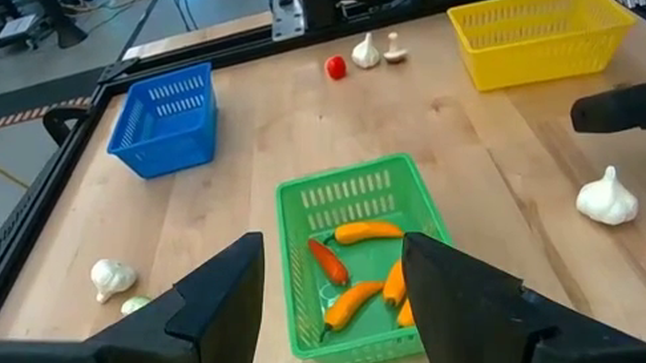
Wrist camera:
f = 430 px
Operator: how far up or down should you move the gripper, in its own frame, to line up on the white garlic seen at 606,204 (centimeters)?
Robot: Down: 6.3 cm
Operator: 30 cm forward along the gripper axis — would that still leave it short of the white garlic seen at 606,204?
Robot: Nope
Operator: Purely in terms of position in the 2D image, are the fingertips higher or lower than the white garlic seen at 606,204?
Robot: Lower
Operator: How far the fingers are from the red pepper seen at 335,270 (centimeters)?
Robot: About 23.4 cm
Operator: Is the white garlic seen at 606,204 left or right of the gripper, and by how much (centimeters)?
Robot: Right: 21.2 cm
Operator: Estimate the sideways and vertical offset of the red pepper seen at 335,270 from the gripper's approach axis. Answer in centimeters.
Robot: Right: 2.0 cm / down: 12.4 cm
